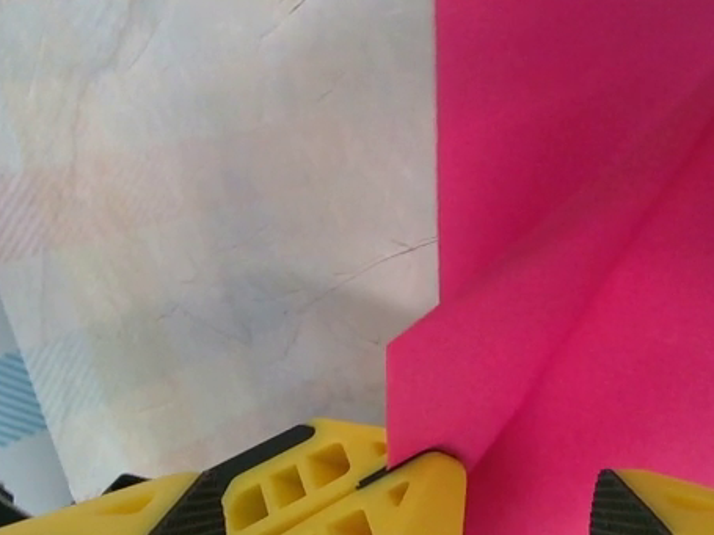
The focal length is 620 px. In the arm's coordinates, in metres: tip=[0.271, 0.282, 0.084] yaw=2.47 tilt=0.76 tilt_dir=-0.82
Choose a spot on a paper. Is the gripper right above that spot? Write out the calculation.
Paper: at (666, 135)
Spot straight below the gripper: (617, 340)
Offset right in the picture: about 0.005 m
Offset up in the picture: about 0.048 m
Picture right, in the arm's axes = (cos(yaw), sin(yaw)) = (cos(2.47), sin(2.47)) = (-0.783, 0.622)
Picture up, in the arm's axes = (-sin(yaw), cos(yaw)) = (-0.622, -0.783)
Move = offset right * picture right + offset up * picture up = 0.005 * (-0.783, 0.622) + 0.048 * (-0.622, -0.783) = (-0.034, -0.034) m
Goal = tip + move = (0.271, 0.282) + (-0.034, -0.034) = (0.237, 0.248) m
Length of the move = sqrt((-0.034)^2 + (-0.034)^2) = 0.048 m
Lined up (within 0.02 m)? 0.048 >= 0.02, so no
